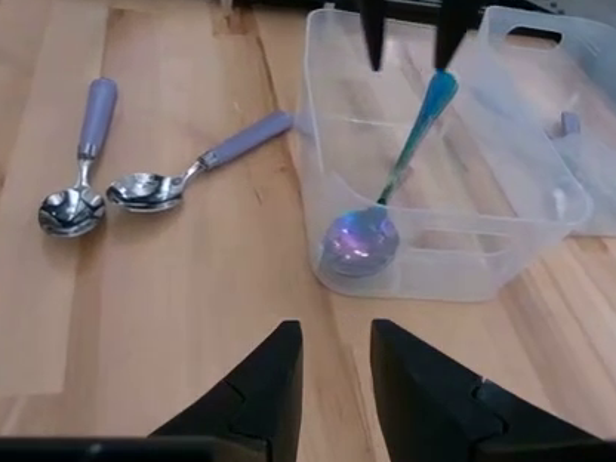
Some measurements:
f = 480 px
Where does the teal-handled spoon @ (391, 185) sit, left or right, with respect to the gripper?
Right.
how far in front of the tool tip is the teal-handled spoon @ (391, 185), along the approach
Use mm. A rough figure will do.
247 millimeters.
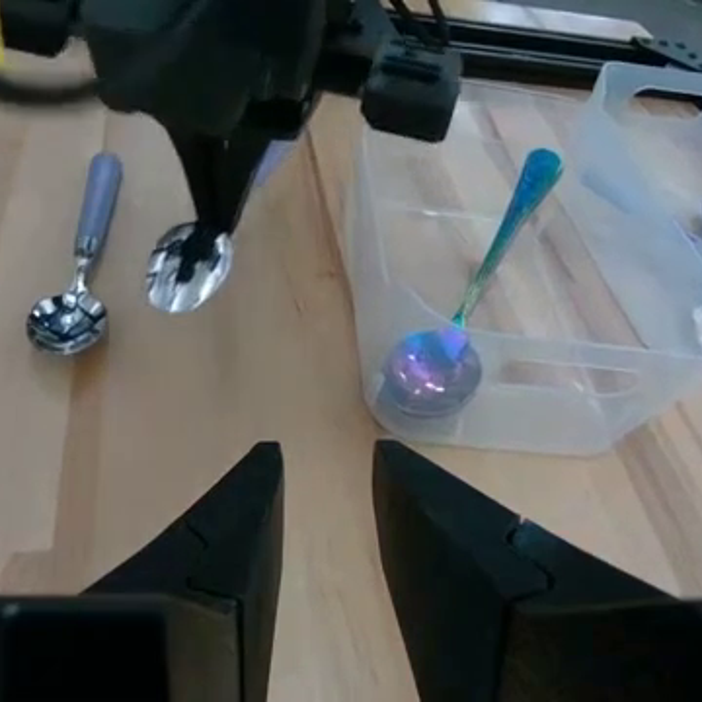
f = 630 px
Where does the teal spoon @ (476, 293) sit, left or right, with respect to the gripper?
Right.
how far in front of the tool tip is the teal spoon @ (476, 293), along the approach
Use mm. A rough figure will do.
243 millimeters.
